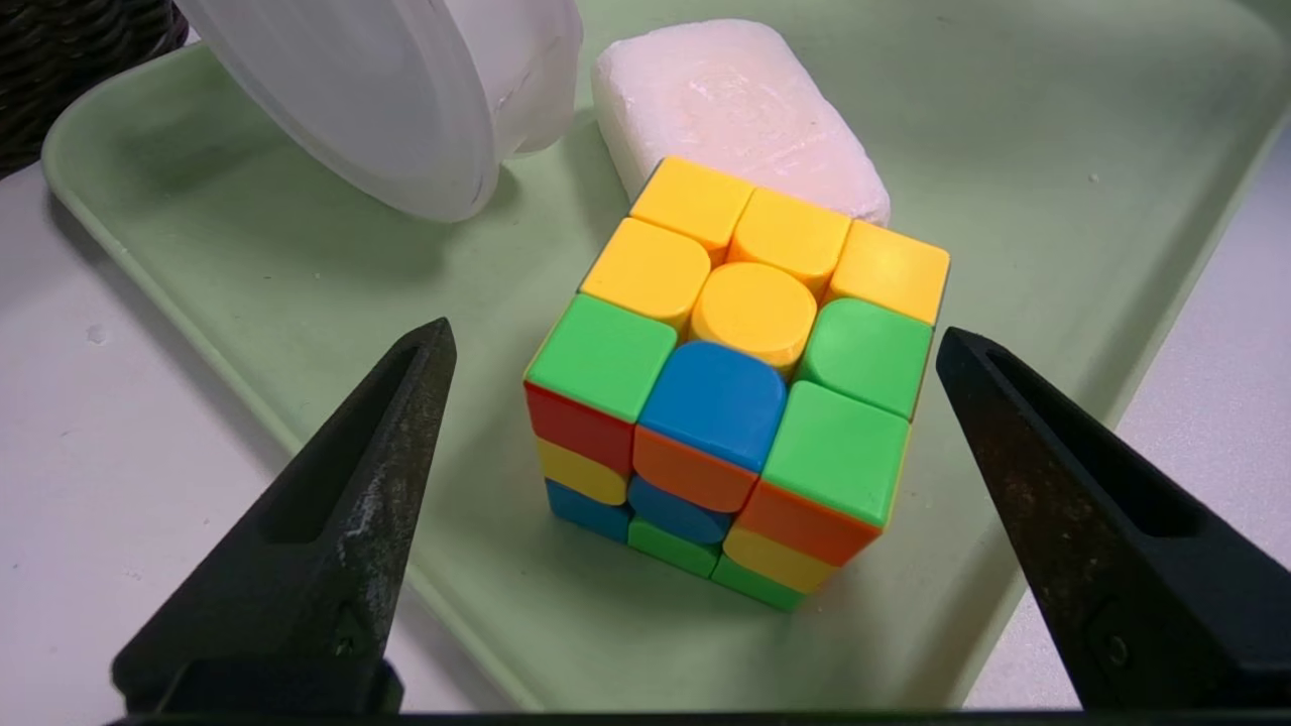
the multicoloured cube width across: 2.1 inches
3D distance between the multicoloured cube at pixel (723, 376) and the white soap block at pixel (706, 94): 4.4 inches
